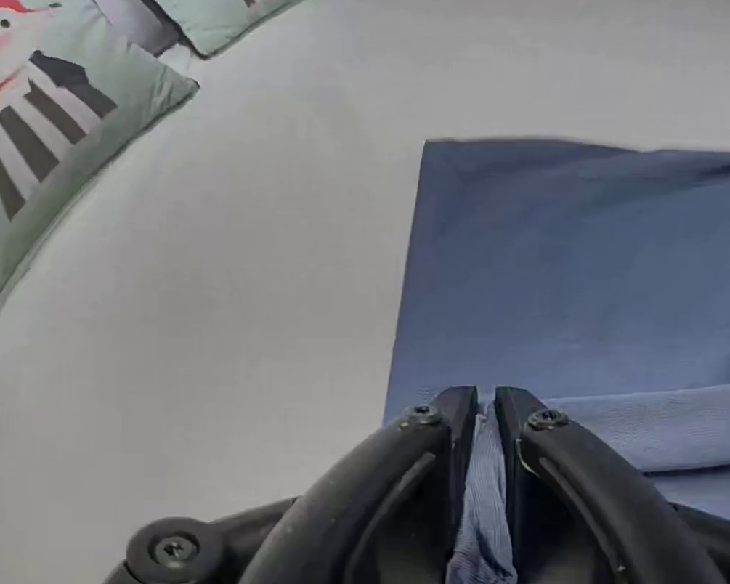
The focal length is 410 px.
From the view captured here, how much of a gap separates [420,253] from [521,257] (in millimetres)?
60

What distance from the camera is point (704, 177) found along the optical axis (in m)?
0.21

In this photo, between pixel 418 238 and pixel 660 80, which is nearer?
pixel 418 238

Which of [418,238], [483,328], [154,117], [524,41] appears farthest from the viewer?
[154,117]

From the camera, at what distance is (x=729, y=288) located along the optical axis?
16.8 cm

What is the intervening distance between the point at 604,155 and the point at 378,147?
0.18m

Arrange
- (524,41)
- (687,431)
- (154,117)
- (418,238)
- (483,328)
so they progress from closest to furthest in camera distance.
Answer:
(687,431) < (483,328) < (418,238) < (524,41) < (154,117)

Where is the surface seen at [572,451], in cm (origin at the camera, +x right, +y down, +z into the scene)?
(3.9, 3.4, 7.2)

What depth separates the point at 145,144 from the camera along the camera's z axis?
17.39 inches

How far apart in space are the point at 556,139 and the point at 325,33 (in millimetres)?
434

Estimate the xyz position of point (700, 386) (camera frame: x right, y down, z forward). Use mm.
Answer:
(152, 53, 148)

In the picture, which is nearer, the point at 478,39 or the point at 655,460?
the point at 655,460

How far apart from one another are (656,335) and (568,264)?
2.54 inches

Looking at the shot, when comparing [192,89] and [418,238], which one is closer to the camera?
[418,238]

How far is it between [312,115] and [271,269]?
7.49 inches

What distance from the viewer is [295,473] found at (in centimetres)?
19.3

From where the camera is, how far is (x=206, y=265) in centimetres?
29.2

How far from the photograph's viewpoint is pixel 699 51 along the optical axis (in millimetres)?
325

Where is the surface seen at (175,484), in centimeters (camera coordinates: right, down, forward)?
(-11.0, 10.6, 20.5)

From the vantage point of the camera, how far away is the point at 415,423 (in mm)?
91

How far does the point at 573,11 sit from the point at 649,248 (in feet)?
1.55

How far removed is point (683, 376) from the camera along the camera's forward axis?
0.15 m

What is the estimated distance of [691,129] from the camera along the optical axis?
24.9cm
